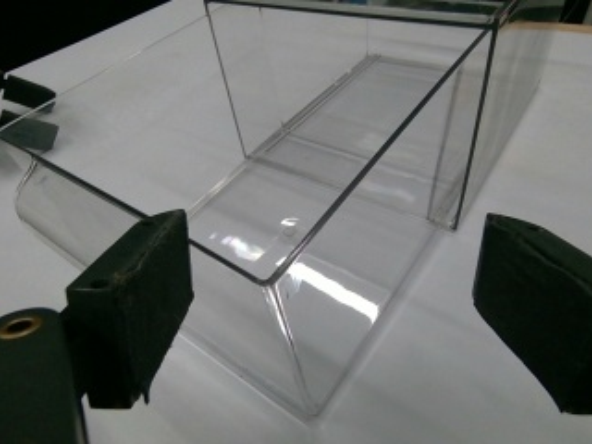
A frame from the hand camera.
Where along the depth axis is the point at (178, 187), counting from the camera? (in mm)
Approximately 284 millimeters.
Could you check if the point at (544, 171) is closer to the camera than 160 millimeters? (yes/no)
no
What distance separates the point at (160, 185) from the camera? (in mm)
284 millimeters from the camera.
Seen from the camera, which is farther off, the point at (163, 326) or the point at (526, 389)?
My answer is the point at (526, 389).
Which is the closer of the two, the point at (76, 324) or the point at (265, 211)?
Going with the point at (76, 324).
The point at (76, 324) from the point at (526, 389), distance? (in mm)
It's about 168 millimeters.
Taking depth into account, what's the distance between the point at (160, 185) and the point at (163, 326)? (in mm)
Somewhere around 221 millimeters.
